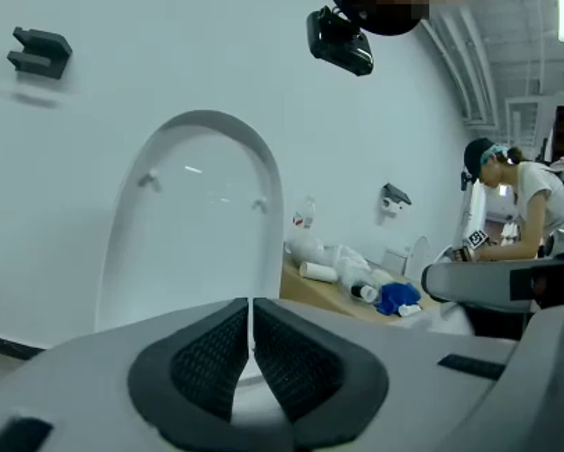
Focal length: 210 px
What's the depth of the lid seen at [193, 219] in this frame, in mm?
398 mm.
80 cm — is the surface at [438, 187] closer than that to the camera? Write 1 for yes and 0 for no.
0
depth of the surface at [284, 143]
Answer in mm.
Approximately 757 mm.
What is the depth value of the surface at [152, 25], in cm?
38.4 cm or so.
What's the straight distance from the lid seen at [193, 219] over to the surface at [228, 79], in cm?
Roughly 50.1 cm.
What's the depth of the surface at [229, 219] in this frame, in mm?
Its depth is about 454 mm.
